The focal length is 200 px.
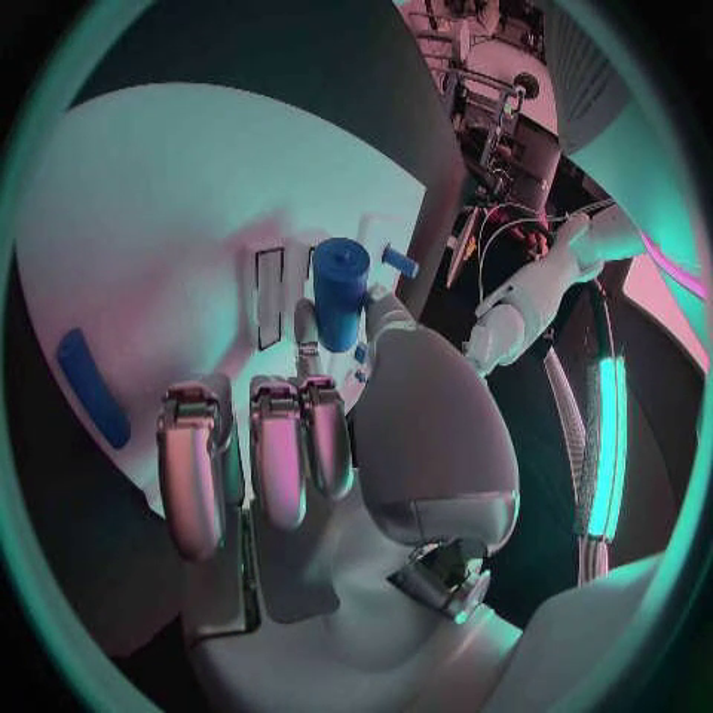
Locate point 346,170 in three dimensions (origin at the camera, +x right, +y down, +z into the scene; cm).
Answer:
(-0.3, -11.2, 12.5)

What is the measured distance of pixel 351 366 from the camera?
1.013ft

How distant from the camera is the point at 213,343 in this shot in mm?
103

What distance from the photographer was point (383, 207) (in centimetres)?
18.7

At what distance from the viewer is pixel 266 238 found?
10.3cm

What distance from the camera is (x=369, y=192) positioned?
158 millimetres

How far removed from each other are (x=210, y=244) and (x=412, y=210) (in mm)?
261

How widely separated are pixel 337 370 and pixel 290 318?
149 mm

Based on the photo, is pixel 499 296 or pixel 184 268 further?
pixel 499 296

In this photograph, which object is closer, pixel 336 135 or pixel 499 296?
pixel 336 135

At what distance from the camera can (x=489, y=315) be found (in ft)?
1.079

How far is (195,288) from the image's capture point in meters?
0.081

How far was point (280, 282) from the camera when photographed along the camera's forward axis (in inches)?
4.47

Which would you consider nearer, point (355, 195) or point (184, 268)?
point (184, 268)

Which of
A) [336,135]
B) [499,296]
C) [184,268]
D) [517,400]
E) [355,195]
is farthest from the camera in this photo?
[517,400]

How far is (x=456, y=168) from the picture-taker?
0.335 metres

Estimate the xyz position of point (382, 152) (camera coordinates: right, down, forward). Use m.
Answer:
(0.028, -0.149, 0.145)

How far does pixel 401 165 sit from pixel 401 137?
0.087 ft

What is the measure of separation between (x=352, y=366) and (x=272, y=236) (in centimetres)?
22.6

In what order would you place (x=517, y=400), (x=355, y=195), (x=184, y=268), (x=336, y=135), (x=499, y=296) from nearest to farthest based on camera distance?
(x=184, y=268) < (x=336, y=135) < (x=355, y=195) < (x=499, y=296) < (x=517, y=400)

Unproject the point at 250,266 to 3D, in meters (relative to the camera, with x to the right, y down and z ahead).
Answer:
(-0.055, -0.039, 0.097)

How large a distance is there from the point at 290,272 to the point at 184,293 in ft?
0.202

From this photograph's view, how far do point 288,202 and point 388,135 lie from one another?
11.9cm
